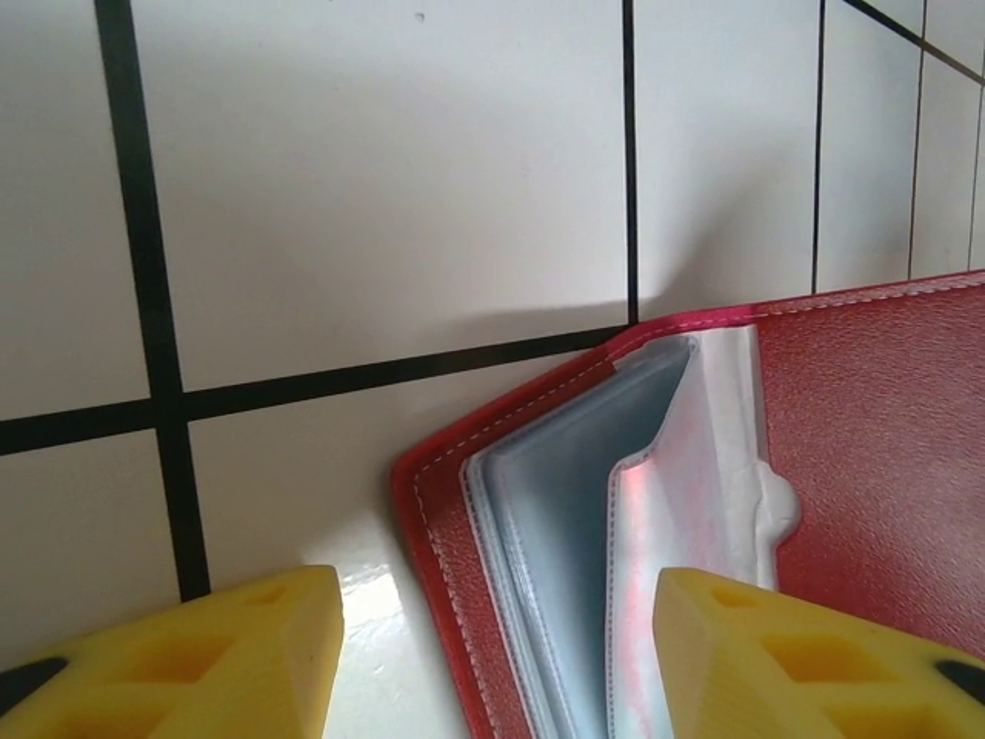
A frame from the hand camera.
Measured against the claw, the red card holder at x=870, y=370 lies right.
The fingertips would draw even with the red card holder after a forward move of 5.8cm.
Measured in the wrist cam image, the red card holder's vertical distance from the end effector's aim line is 1.1cm up.
